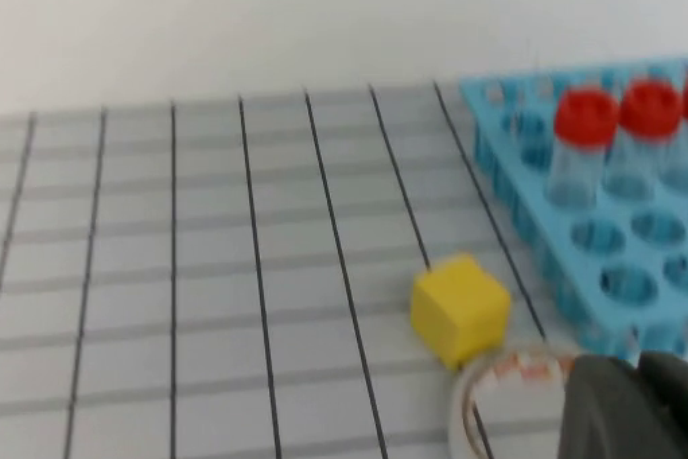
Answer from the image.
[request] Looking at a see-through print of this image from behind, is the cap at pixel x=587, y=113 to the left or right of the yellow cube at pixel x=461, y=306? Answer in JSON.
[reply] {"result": "left"}
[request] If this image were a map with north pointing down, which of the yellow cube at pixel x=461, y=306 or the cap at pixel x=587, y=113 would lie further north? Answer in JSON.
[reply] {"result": "the yellow cube"}
